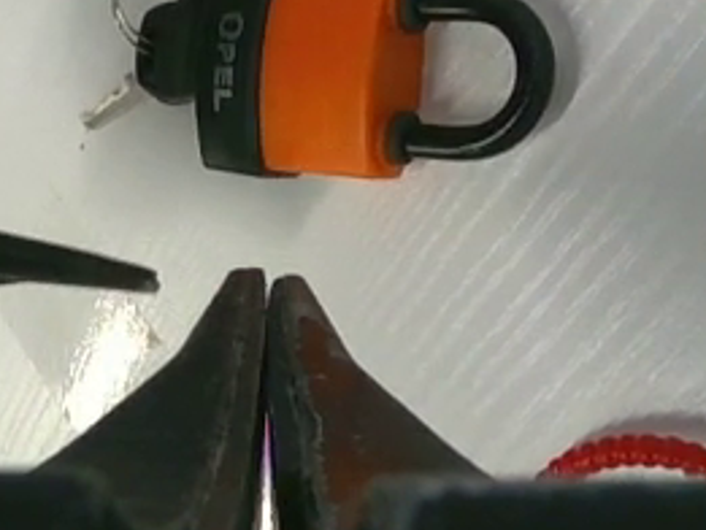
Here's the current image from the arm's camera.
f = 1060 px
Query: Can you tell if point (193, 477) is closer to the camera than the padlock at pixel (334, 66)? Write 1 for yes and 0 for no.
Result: 1
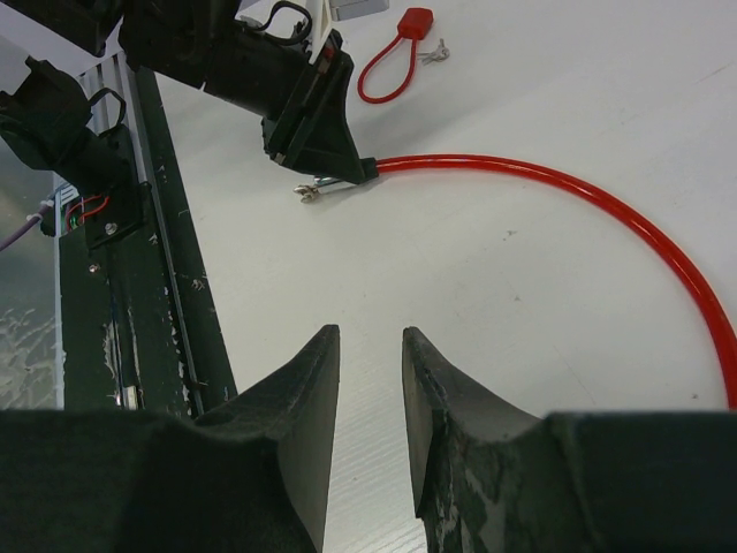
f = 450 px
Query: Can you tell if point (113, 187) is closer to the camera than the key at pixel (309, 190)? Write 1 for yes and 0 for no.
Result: 0
